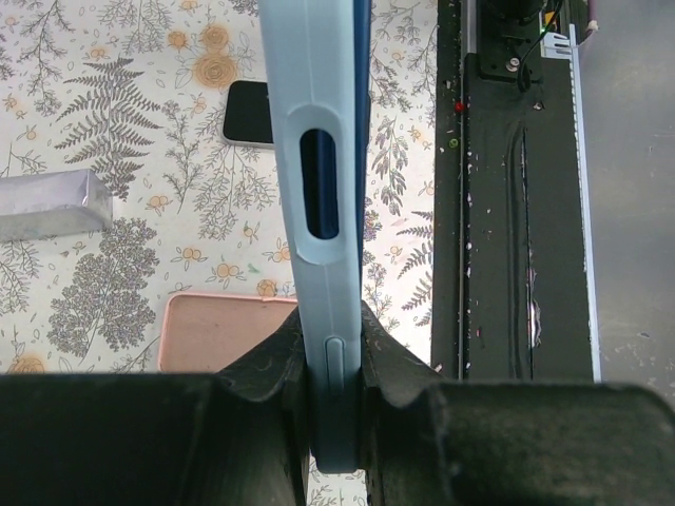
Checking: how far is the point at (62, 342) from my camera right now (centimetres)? 35.3
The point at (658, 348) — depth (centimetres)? 39.1
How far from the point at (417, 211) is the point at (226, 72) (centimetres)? 24.5
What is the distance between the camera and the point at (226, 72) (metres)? 0.427
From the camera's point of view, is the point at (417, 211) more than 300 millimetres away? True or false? True
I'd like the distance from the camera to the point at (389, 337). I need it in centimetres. 10.5
